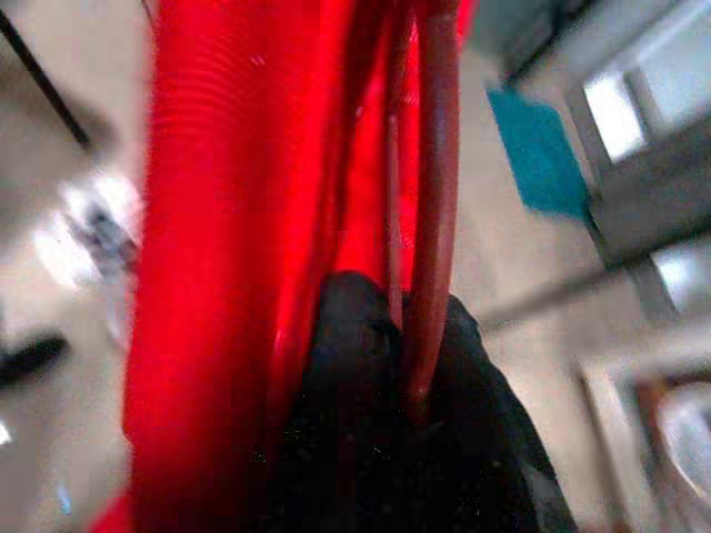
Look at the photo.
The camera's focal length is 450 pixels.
checking depth order, the point at x=90, y=199 or the point at x=317, y=413 nearer the camera? Reply in plain English.
It looks like the point at x=317, y=413 is nearer.

Less than 0.03 m between the lens and the point at x=218, y=262? (Y/N)
N

Of the point at x=278, y=323 and the point at x=88, y=279, which sits deeper in the scene? Reply in plain English.
Looks like the point at x=88, y=279.

Estimate the camera's range to the point at x=92, y=39. Reply in plain English.
It's roughly 0.880 m from the lens.

Is the point at x=379, y=217 less than 0.05 m from the camera? (Y/N)
N

